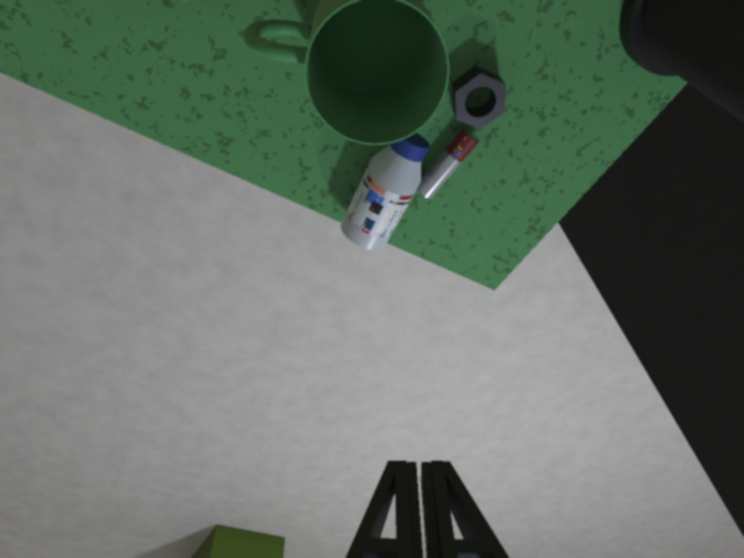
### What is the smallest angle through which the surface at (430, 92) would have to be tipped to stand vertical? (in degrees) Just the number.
0

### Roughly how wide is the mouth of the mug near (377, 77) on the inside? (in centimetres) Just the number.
8.5

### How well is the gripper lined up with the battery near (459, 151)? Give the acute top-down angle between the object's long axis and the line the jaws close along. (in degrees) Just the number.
55

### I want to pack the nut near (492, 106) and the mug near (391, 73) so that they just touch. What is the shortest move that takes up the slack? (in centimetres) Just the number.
3.1

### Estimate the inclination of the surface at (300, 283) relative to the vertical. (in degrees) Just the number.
90

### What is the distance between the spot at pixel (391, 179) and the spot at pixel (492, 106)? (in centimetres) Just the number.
9.9

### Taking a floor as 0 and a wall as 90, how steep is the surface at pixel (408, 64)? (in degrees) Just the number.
0

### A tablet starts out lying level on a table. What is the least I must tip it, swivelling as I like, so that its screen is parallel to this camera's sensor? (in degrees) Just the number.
40

